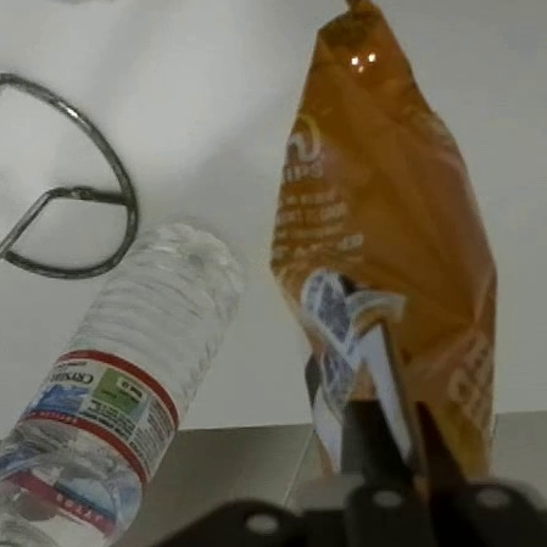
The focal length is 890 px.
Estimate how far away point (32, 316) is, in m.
0.559
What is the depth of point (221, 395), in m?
0.549
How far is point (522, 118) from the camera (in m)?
0.349
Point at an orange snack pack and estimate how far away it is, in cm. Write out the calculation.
Location: (385, 268)
Opposite edges: (274, 273), (479, 218)
Size in the image = √((479 - 274)² + (273 - 218)²) = 212 px
True size ≈ 4.1 cm
Distance from the camera = focal length · true size / size in the image = 890 · 4.1 / 212 = 17.2 cm
